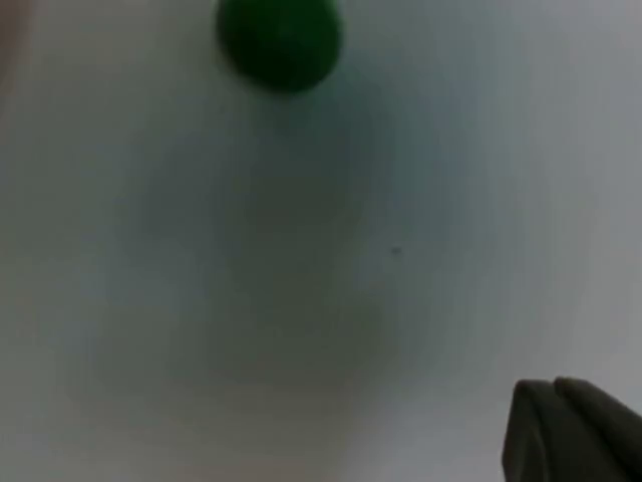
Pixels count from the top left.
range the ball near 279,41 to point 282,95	3 centimetres.
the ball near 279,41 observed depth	21 centimetres.
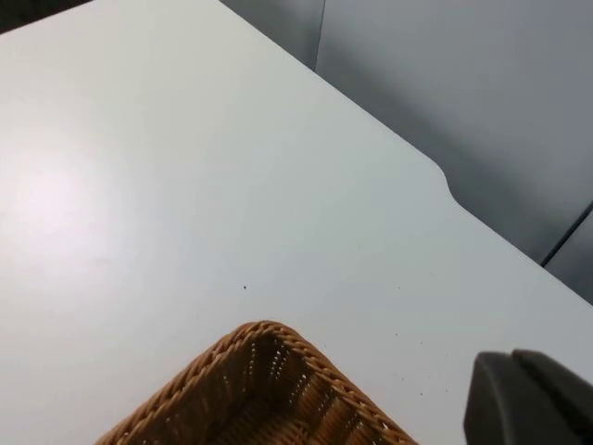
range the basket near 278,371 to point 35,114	39 centimetres.
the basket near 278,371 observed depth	44 centimetres.
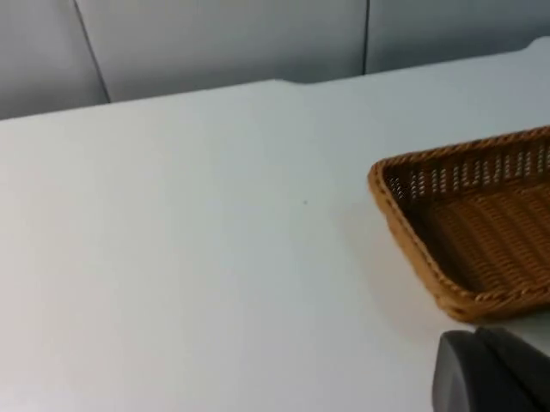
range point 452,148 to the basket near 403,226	12 centimetres.
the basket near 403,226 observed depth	47 centimetres.
